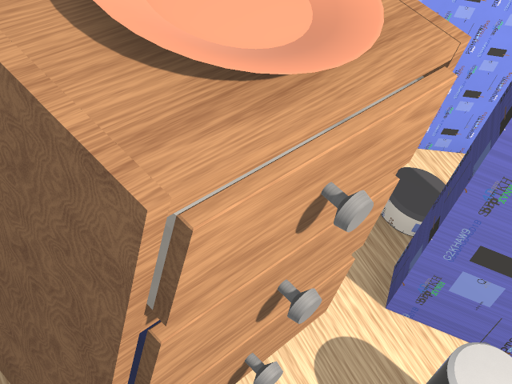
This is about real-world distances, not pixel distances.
Give me the direct distance from the spot at pixel <3, 377> to the spot at pixel <258, 48>. Use a full sentence. Answer: The direct distance between the spot at pixel <3, 377> and the spot at pixel <258, 48> works out to 14.1 in.
What distance separates the spot at pixel <326, 248> from the camera? Use a full sentence. Answer: In camera coordinates, the spot at pixel <326, 248> has a depth of 21.3 in.
how far away is the spot at pixel <177, 1> from the camera in this shot
Use a full sentence. Answer: From the lens, the spot at pixel <177, 1> is about 16.9 in away.
